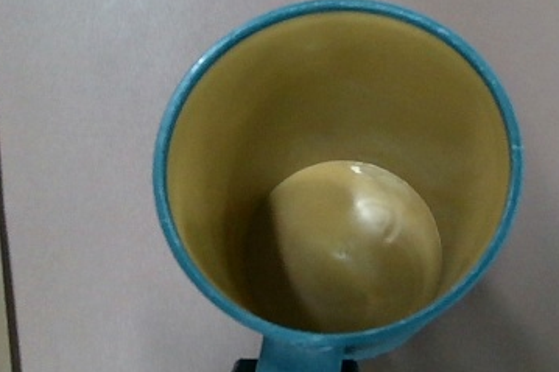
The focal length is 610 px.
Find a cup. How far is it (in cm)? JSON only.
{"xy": [340, 175], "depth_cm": 21.8}
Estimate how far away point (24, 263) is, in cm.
22.9
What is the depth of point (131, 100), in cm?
25.5
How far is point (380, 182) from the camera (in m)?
0.217
